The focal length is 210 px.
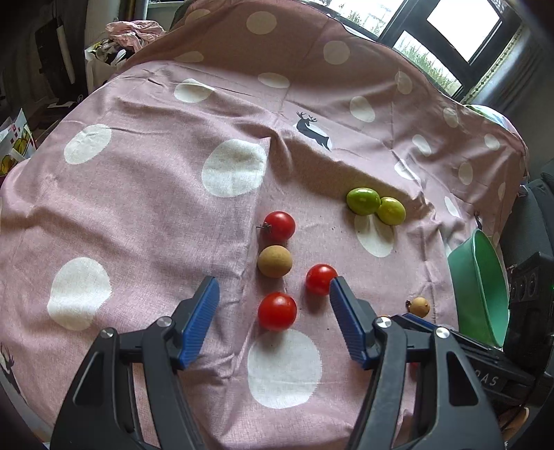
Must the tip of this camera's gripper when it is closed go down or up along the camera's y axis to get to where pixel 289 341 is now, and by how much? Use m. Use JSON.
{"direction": "down", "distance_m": 0.058}

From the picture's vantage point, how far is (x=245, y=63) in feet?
1.172

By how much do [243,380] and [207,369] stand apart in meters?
0.033

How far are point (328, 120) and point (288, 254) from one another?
0.955 ft

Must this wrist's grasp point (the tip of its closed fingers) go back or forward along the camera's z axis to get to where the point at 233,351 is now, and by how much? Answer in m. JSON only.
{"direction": "back", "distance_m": 0.019}

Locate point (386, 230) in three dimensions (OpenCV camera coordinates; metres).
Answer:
(0.146, 0.005, 0.260)

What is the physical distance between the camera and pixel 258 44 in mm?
344

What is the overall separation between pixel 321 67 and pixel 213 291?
50.1 centimetres

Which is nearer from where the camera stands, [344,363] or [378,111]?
[344,363]

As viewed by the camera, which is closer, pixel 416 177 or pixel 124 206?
pixel 124 206

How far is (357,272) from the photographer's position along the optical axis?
0.691 feet

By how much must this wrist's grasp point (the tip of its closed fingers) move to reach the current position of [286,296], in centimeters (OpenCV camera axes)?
(0.7, 1.7, 2.1)

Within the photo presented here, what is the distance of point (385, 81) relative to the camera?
0.388m

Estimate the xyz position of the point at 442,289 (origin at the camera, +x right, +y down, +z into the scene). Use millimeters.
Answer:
(219, 84, 211)

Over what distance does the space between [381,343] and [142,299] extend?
150 millimetres

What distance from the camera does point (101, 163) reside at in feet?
0.530

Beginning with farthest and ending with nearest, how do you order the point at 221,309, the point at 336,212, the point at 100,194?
the point at 336,212
the point at 100,194
the point at 221,309

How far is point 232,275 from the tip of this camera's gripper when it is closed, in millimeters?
31

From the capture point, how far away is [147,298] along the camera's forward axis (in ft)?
0.414

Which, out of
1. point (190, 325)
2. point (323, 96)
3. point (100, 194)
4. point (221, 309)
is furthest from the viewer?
point (323, 96)

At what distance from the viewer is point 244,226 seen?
0.515ft

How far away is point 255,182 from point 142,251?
113 mm

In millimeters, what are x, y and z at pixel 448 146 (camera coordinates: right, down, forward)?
(501, -235, 439)

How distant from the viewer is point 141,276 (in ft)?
0.454

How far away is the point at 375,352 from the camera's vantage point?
6.5 cm

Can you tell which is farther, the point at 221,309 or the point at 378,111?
the point at 378,111

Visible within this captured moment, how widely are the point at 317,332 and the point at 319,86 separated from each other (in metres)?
0.454
